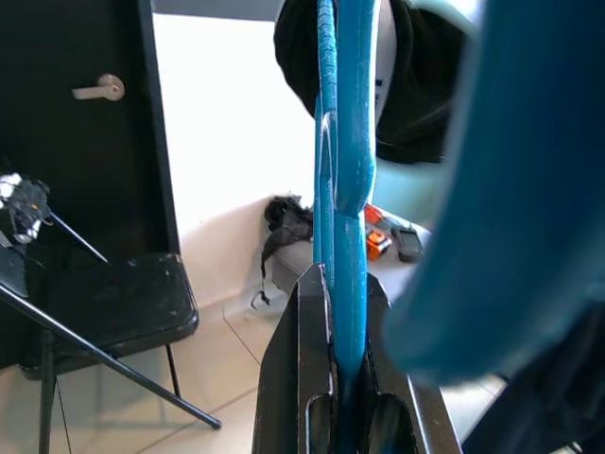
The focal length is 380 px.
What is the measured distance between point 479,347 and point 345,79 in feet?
0.158

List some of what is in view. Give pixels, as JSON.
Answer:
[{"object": "blue hanger", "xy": [342, 132]}]

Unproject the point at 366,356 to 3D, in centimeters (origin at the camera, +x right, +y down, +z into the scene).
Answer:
(1.2, 2.5, 7.0)

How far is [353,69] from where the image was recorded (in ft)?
0.201

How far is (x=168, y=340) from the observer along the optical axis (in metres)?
0.871

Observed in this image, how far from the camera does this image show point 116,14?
91.0 centimetres

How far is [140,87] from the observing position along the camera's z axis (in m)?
0.985

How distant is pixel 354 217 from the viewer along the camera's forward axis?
6.7 centimetres

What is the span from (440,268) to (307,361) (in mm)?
28

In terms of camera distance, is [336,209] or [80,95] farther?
[80,95]

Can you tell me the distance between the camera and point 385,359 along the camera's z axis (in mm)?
69

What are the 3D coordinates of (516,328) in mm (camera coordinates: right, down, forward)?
(33, 17, 59)

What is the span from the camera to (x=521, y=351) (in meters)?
0.060

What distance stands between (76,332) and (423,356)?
0.948 m

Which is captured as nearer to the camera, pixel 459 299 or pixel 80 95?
pixel 459 299

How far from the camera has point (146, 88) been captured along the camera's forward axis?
0.966 m

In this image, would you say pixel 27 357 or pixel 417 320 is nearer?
pixel 417 320

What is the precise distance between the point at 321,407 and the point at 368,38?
0.199ft
